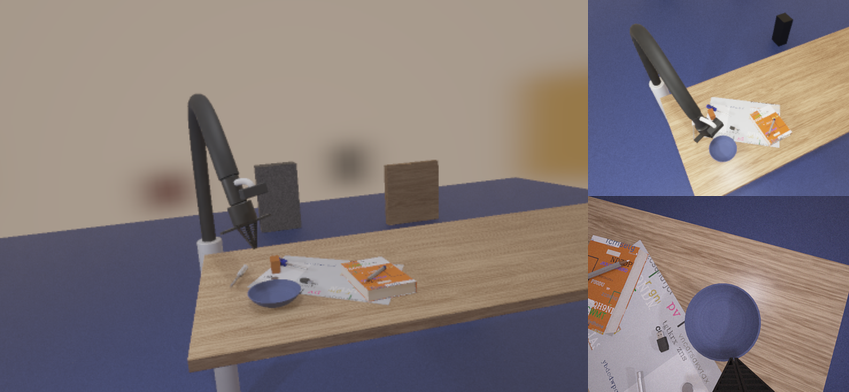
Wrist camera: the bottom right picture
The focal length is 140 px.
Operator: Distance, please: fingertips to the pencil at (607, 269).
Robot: approx. 29.4 centimeters
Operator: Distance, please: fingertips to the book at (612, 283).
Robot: approx. 28.0 centimeters
